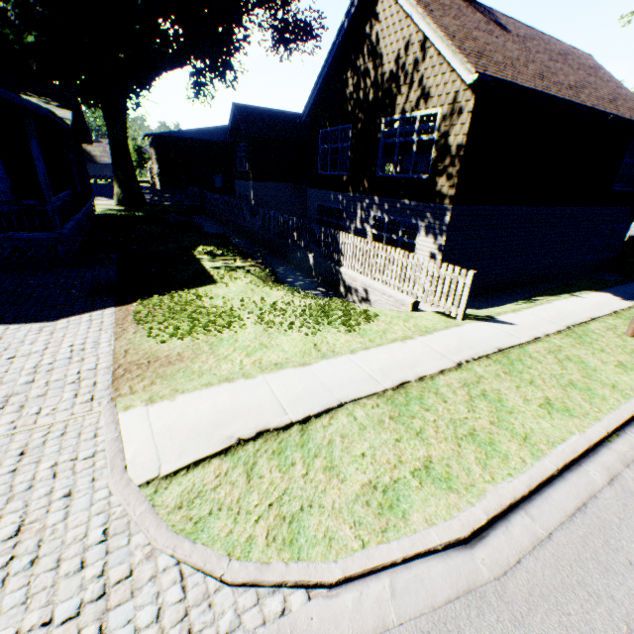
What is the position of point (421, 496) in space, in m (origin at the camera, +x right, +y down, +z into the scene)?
(1.11, 1.92, 3.38)

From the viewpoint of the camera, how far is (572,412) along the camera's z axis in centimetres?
479

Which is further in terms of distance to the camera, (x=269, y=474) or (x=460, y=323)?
(x=460, y=323)

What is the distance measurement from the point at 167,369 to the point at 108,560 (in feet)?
10.2

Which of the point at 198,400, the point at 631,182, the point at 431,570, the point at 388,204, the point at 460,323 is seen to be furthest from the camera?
the point at 631,182

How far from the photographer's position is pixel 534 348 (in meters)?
6.65

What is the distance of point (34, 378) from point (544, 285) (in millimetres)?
18285

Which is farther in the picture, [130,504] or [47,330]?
[47,330]

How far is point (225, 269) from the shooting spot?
11078mm

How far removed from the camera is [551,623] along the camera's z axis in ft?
8.34

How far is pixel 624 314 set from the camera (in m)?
8.77

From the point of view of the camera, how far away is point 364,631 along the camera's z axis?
2412 mm

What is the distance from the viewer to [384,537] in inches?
117

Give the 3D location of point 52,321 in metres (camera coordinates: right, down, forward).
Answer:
(-5.74, 0.10, 6.89)

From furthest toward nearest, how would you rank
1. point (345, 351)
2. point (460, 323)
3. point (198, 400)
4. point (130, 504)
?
point (460, 323)
point (345, 351)
point (198, 400)
point (130, 504)

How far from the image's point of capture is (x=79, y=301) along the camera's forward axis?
313 inches

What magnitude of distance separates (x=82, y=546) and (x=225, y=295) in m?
6.64

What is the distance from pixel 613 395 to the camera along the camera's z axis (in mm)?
5238

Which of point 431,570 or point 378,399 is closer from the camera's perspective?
point 431,570

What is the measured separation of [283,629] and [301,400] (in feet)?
8.47

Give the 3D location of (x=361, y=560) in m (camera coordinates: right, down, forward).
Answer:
(0.39, 2.14, 2.79)

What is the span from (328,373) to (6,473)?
4151 mm

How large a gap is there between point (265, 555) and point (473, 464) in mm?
2560
